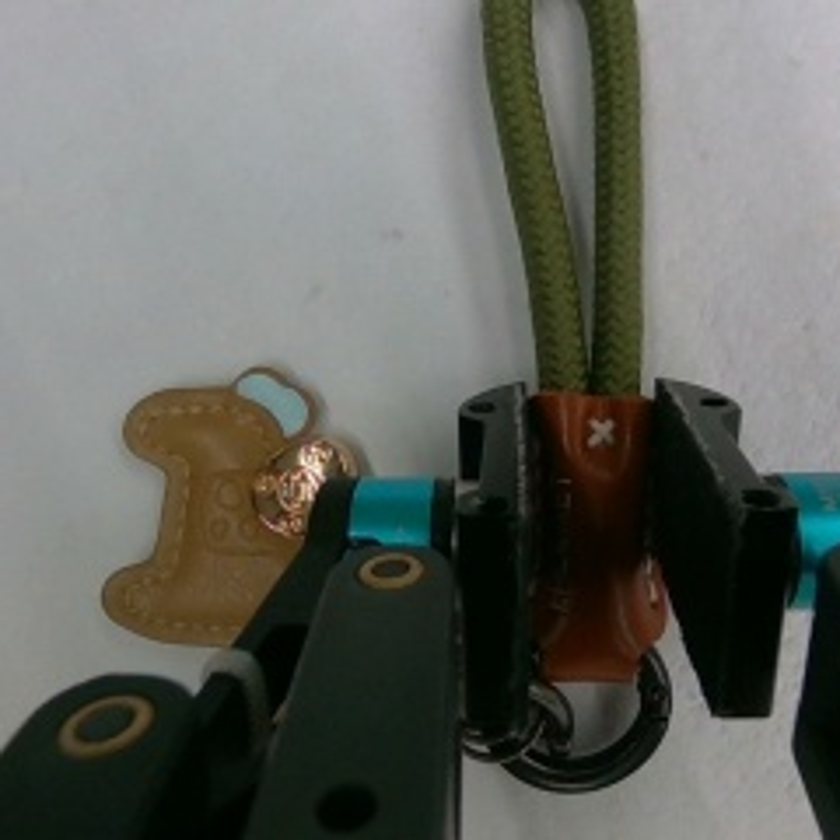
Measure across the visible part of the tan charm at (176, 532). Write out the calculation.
True span ≈ 4.5 cm
Opposite edges: (113, 621), (286, 379)
Span in the image = √((286 − 113)² + (621 − 379)²) = 297 px
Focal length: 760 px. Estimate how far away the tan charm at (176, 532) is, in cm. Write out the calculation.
Distance from the camera = focal length × true span / span in the image = 760 × 4.5 / 297 = 11.5 cm
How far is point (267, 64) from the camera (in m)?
0.11
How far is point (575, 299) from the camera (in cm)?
11.0
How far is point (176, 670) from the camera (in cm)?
11.5
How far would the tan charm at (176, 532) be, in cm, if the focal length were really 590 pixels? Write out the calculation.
Distance from the camera = focal length × true span / span in the image = 590 × 4.5 / 297 = 8.9 cm
